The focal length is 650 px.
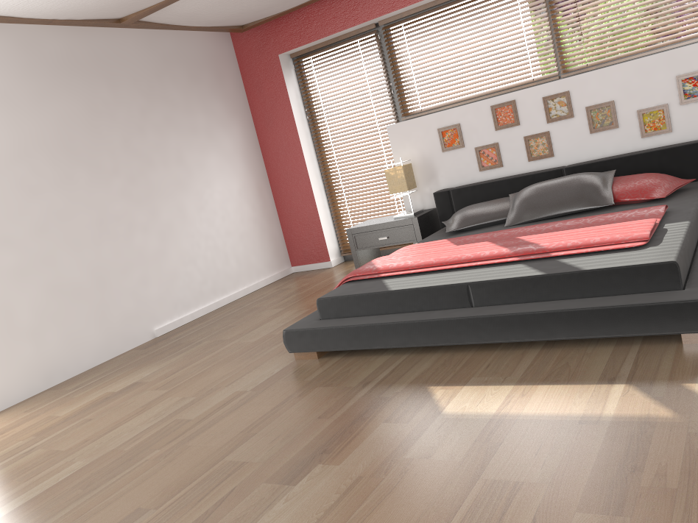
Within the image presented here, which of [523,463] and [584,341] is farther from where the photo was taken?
[584,341]

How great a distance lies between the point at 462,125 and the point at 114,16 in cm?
276

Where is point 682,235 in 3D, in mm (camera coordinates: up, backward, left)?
(120, -3039, -1551)

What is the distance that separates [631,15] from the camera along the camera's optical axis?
4.82 metres

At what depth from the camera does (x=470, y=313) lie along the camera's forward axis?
307 centimetres

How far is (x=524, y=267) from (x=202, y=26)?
3729 mm

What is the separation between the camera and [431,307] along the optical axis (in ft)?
10.8

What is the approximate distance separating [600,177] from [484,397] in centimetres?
235

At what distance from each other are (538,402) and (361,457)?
683 mm

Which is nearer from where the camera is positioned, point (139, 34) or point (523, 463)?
point (523, 463)

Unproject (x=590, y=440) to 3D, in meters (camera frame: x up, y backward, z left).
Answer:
(-0.56, -2.04, -0.76)

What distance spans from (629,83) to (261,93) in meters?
3.37

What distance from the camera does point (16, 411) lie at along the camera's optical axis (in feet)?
13.3

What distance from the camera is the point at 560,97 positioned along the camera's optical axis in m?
4.90

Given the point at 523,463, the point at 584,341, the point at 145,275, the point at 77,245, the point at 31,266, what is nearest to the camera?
the point at 523,463

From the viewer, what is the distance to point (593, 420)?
2.17 metres

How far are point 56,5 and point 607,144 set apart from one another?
3.84m

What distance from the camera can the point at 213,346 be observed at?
446 centimetres

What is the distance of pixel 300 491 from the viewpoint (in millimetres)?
2181

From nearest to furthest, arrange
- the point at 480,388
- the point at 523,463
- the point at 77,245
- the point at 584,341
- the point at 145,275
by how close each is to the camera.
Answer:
the point at 523,463
the point at 480,388
the point at 584,341
the point at 77,245
the point at 145,275

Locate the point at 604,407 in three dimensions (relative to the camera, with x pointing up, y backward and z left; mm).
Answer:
(-502, -2242, -877)

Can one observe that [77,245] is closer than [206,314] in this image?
Yes

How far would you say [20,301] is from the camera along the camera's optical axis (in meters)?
4.35
